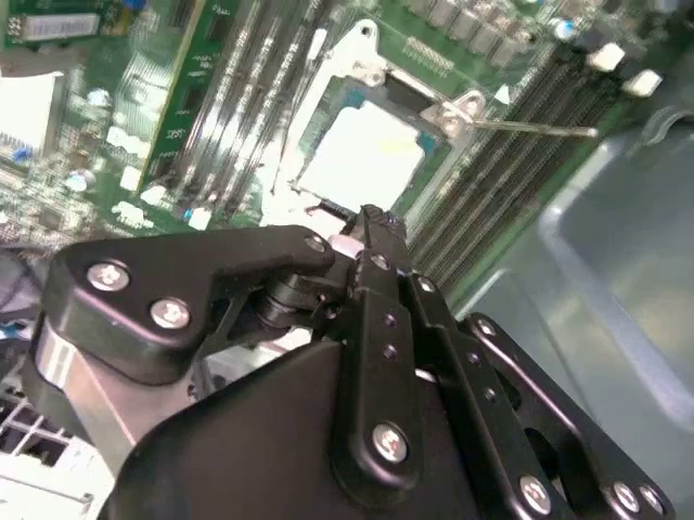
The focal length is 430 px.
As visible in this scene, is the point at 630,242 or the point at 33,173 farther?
the point at 33,173

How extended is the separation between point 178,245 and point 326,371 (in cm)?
3.8

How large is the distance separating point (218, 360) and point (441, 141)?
21.0cm

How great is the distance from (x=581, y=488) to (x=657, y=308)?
0.294 ft

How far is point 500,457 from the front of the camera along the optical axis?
70 mm

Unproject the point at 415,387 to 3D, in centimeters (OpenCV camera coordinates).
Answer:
(1.3, 2.3, 7.7)

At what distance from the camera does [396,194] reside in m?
0.21

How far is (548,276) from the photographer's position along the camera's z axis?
0.20 metres

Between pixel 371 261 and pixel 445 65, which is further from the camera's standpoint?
pixel 445 65

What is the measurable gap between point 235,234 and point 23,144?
174mm

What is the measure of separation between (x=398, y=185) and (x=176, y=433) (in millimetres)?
167

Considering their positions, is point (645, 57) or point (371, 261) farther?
point (645, 57)

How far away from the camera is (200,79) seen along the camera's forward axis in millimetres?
176

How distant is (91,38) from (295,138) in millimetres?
87

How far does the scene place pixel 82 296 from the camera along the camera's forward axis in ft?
0.21

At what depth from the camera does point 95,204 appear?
225 millimetres

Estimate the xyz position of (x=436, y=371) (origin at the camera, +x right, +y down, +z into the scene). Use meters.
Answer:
(0.020, 0.025, 0.095)

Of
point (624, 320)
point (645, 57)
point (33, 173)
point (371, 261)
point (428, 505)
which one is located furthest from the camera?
point (33, 173)

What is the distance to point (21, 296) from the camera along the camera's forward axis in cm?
25.2

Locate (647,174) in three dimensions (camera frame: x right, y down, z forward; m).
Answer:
(0.123, -0.034, 0.173)

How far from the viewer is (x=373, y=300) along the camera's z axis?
9.7 cm

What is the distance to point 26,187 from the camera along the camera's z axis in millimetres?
221

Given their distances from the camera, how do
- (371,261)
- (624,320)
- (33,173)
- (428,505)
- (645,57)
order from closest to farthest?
1. (428,505)
2. (371,261)
3. (624,320)
4. (645,57)
5. (33,173)
